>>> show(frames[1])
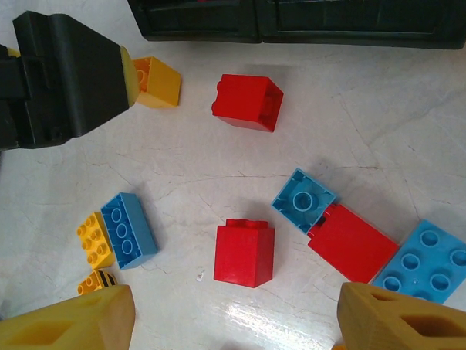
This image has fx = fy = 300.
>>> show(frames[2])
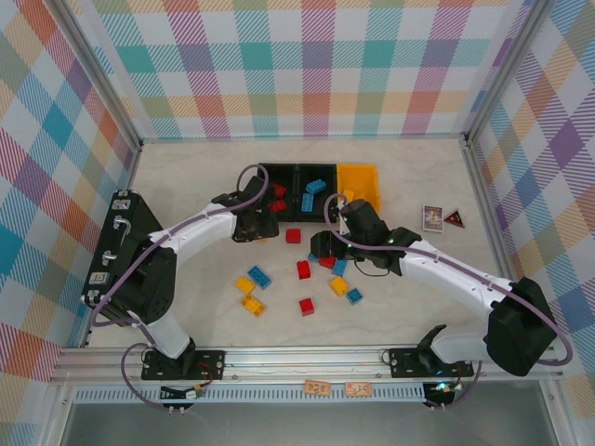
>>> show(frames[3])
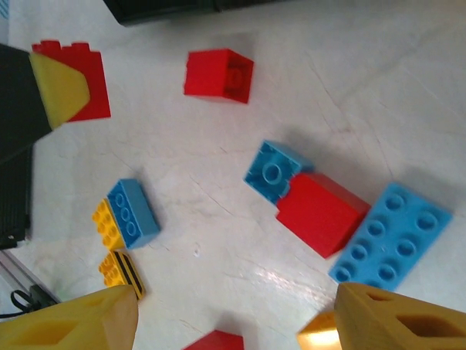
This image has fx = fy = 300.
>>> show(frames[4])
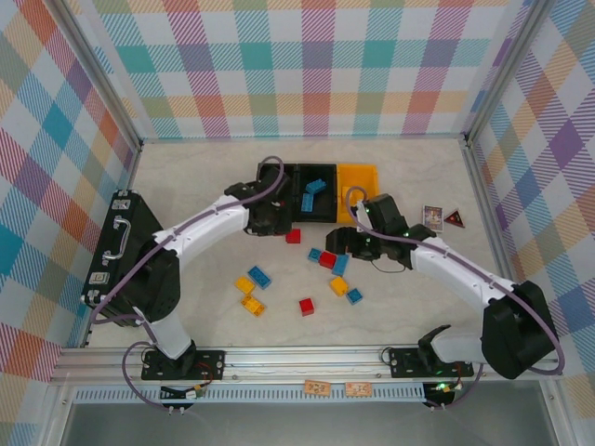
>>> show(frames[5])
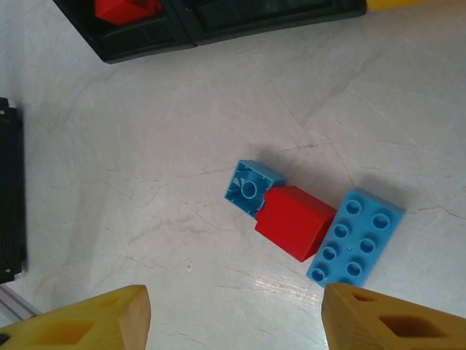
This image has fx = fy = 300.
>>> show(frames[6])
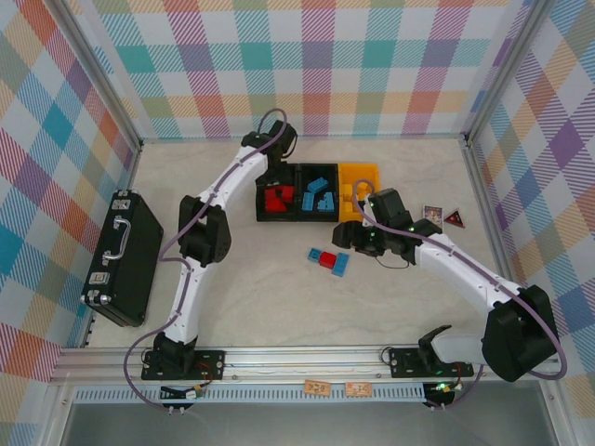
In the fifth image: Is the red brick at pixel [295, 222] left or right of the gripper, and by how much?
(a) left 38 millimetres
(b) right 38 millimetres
(b)
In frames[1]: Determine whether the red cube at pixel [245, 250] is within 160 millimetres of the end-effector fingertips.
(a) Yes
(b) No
(a)
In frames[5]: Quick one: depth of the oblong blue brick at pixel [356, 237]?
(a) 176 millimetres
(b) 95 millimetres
(a)
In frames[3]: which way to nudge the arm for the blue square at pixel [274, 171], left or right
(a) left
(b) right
(b)
